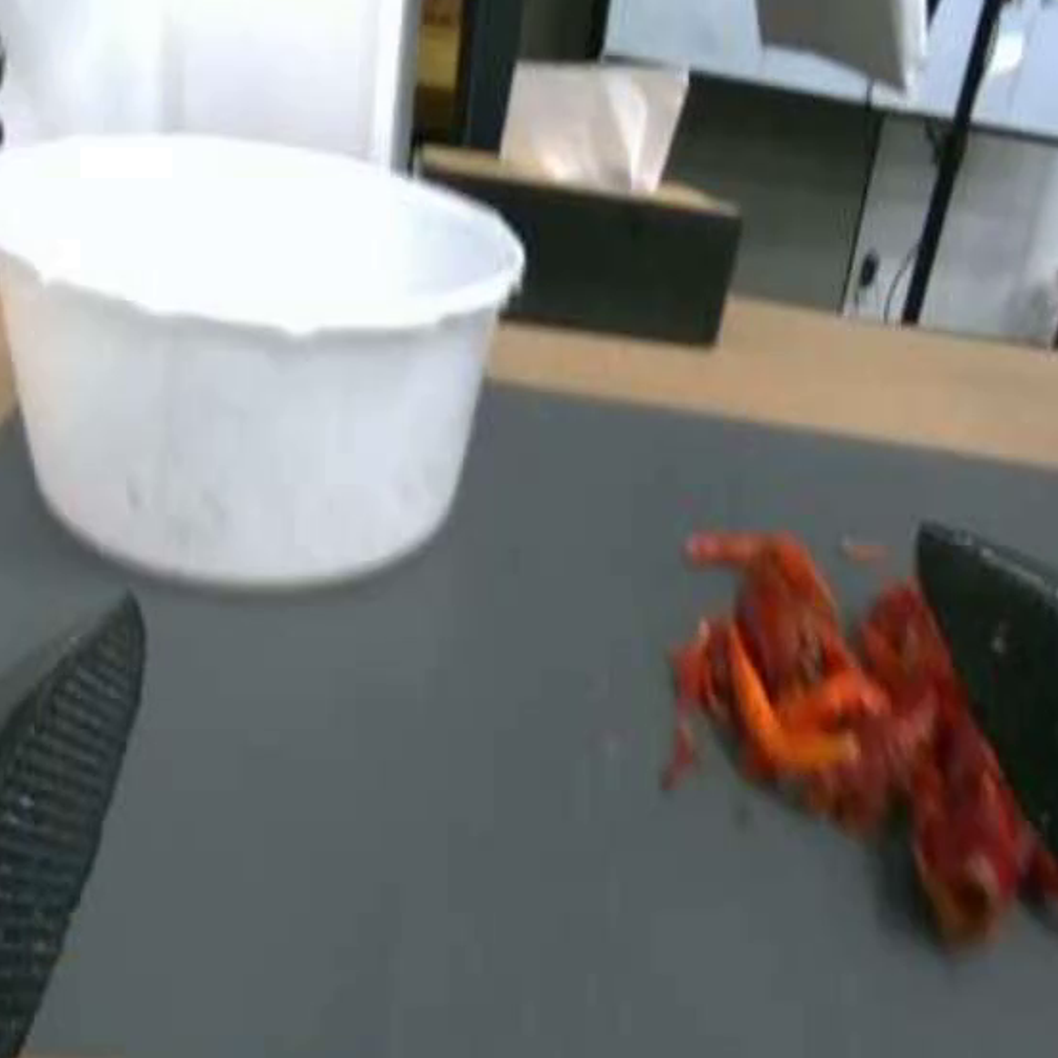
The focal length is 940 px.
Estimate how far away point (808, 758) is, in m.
0.31
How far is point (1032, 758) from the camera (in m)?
0.10
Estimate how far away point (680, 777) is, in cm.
31.6
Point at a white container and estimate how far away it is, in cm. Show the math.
Location: (266, 429)
Edge pixels: (6, 328), (475, 399)
Span in pixels = √((475 − 6)² + (399 − 328)²) = 474 px
Physical span ≈ 17.1 cm
Depth = focal length × physical span ÷ span in pixels = 940 × 17.1 ÷ 474 = 33.9 cm
